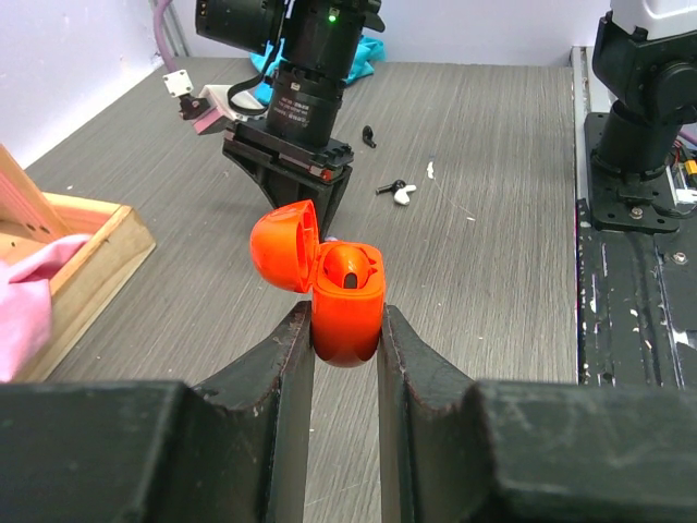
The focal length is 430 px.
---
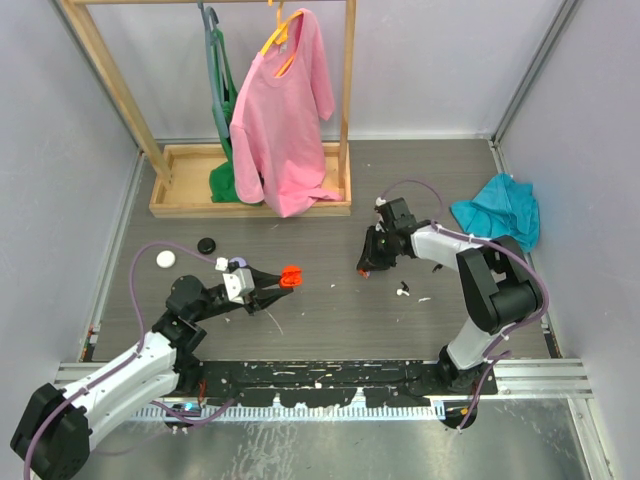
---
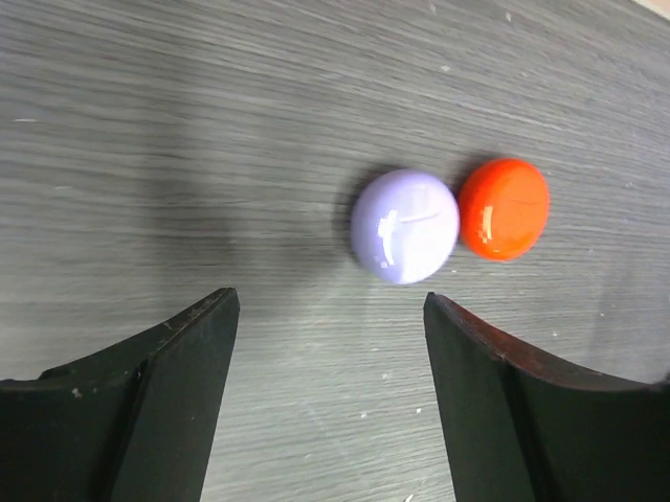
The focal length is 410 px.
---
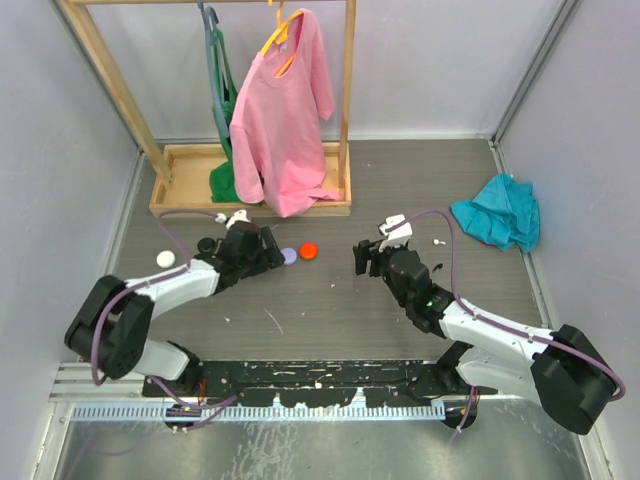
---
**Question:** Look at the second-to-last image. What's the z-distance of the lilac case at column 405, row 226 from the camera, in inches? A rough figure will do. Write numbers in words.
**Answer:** Seven inches.

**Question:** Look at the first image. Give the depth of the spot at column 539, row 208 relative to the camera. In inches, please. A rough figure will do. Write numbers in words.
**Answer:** Seventeen inches.

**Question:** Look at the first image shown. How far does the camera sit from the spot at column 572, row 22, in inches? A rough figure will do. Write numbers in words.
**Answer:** Twenty-five inches.

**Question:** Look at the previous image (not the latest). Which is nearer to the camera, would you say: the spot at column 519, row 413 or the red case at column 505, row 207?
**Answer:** The spot at column 519, row 413.

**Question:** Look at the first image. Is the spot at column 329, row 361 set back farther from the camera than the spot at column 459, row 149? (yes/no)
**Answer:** No.

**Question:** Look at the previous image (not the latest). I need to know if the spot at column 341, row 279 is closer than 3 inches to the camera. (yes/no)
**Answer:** No.

